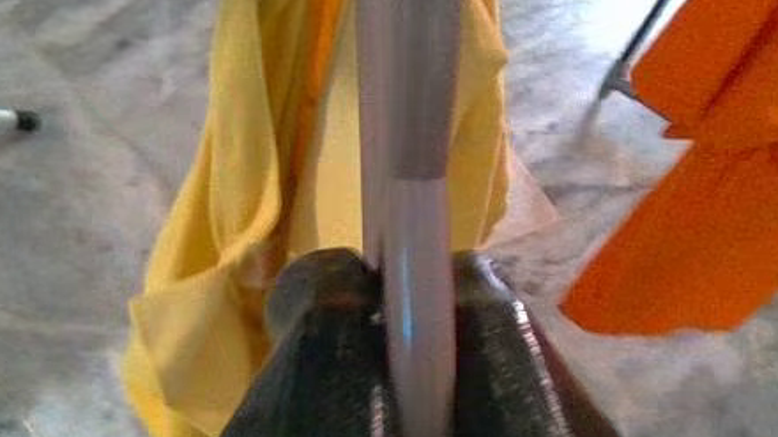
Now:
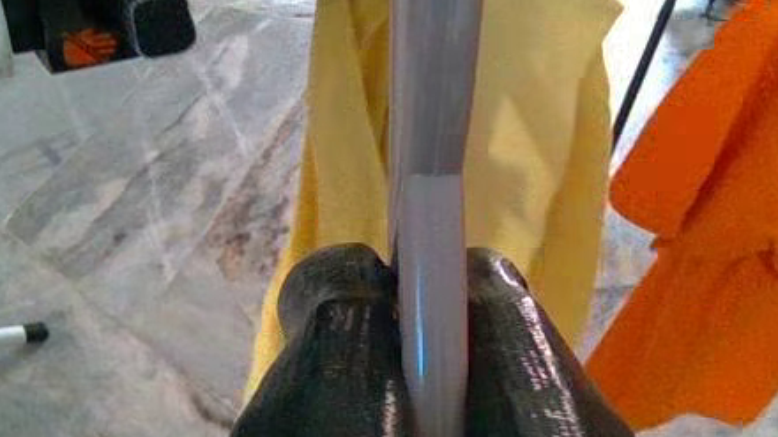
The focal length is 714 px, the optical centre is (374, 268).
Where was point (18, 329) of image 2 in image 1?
[9, 114]
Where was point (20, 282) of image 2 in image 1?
[16, 69]
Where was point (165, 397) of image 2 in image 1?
[146, 206]
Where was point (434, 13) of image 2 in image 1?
moved
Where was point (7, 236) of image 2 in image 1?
[9, 21]
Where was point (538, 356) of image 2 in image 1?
on the gripper
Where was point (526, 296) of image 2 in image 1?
on the gripper
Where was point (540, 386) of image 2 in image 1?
on the gripper
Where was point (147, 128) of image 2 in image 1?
out of view
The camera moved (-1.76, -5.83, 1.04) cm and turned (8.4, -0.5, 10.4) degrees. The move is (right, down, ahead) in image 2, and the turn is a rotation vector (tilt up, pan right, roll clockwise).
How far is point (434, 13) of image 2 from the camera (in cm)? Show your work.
Match in image 1: it moved, so can't triangulate
Depth ≈ 6.8 cm
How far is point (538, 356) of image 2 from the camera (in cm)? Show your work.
Match in image 1: it moves with the camera, so can't triangulate
Depth ≈ 6.8 cm
